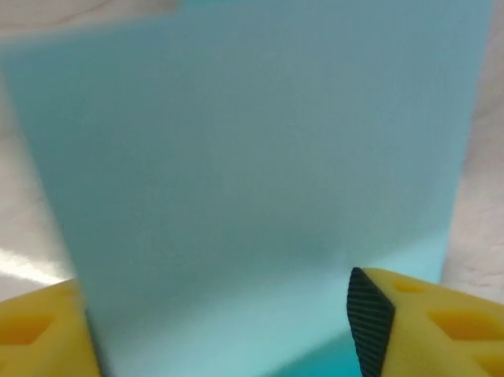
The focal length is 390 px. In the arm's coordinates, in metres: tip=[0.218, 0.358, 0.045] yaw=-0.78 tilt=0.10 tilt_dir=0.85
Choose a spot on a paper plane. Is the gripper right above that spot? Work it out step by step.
Paper plane: pixel (257, 151)
Going straight down, the gripper lands at: (239, 288)
Error right in the image ≈ 0.004 m
Error up in the image ≈ 0.035 m
Image right, in the arm's axes = (cos(yaw), sin(yaw)) = (cos(-0.78), sin(-0.78)) = (0.711, -0.703)
Image up, in the arm's axes = (-sin(yaw), cos(yaw)) = (0.703, 0.711)
Move = error right × image right + error up × image up = 0.004 × (0.711, -0.703) + 0.035 × (0.703, 0.711) = (0.027, 0.022) m
Goal = tip + move = (0.218, 0.358) + (0.027, 0.022) = (0.245, 0.380) m
Length of the move = √(0.027² + 0.022²) = 0.035 m
Lined up (within 0.02 m)? 0.035 ≥ 0.02, so no
